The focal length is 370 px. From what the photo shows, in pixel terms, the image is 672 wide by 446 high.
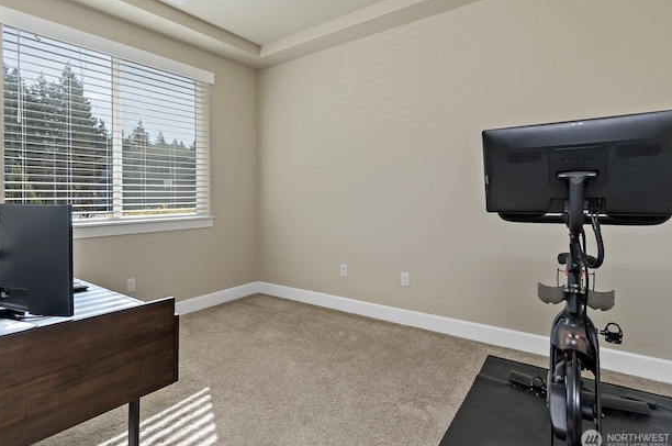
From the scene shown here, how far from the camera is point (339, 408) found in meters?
1.98

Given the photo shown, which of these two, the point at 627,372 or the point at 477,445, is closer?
the point at 477,445

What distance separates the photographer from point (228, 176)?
395 cm

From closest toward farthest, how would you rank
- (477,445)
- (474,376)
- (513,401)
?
(477,445)
(513,401)
(474,376)

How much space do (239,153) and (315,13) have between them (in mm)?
1618

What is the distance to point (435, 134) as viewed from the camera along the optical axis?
3.05 metres

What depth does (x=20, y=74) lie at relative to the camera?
2.44 m

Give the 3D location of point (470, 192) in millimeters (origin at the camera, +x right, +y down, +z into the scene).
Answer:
(1042, -235, 2908)

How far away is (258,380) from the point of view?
2264 millimetres

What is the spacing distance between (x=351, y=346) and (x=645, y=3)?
2888 mm

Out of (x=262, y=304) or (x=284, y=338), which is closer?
(x=284, y=338)

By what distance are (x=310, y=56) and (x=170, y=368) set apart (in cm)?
322

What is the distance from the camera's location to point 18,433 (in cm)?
110

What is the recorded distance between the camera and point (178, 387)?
216cm

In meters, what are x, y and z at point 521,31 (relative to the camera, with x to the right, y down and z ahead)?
(1.31, -1.35, 2.65)

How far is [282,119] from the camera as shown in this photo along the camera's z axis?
4.02 m

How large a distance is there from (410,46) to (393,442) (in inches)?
113

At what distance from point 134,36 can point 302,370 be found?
9.70ft

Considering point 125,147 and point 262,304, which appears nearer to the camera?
point 125,147

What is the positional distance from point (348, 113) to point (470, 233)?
1.57 m

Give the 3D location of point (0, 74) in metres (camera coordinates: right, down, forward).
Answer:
(-2.14, -0.95, 2.34)

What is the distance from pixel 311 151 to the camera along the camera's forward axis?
12.5 ft

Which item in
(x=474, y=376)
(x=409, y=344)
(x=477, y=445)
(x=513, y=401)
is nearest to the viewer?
(x=477, y=445)
